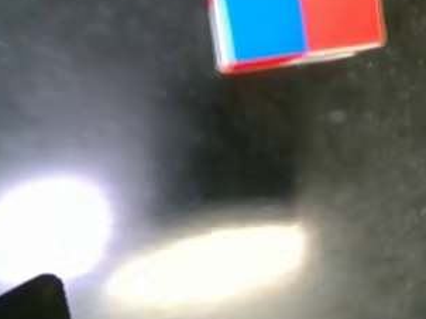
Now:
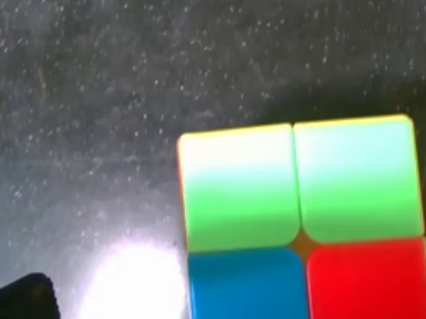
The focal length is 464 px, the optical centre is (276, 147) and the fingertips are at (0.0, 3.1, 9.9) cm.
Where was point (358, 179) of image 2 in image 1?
out of view
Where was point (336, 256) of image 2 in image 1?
out of view
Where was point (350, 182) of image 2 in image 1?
out of view
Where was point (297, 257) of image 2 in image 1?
out of view
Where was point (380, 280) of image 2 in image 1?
out of view
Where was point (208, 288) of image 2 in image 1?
[235, 5]
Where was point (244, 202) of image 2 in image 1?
out of view
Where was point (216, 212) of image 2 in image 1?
out of view
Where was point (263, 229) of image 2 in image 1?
out of view
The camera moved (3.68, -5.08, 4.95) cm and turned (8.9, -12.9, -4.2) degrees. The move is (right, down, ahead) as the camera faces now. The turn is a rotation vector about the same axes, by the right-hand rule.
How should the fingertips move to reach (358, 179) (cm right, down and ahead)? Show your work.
Same point in image 1: out of view, so can't triangulate
Estimated depth ≈ 9.7 cm
Right of the camera = (x - centre x) · depth / focal length = (358 - 276) · 9.7 / 464 = 1.7 cm
Down from the camera = (y - centre y) · depth / focal length = (179 - 147) · 9.7 / 464 = 0.7 cm
From the fingertips = (right, down, depth) - fingertips = (1.7, 0.7, 9.7) - (0.0, 3.1, 9.9) = (1.7, -2.4, -0.2) cm
Would closing now pinch that exact spot? no
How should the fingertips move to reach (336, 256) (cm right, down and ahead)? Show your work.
Same point in image 1: out of view, so can't triangulate
Estimated depth ≈ 9.6 cm
Right of the camera = (x - centre x) · depth / focal length = (336 - 276) · 9.6 / 464 = 1.2 cm
Down from the camera = (y - centre y) · depth / focal length = (256 - 147) · 9.6 / 464 = 2.3 cm
From the fingertips = (right, down, depth) - fingertips = (1.2, 2.3, 9.6) - (0.0, 3.1, 9.9) = (1.2, -0.8, -0.3) cm
Would closing now pinch that exact spot? yes
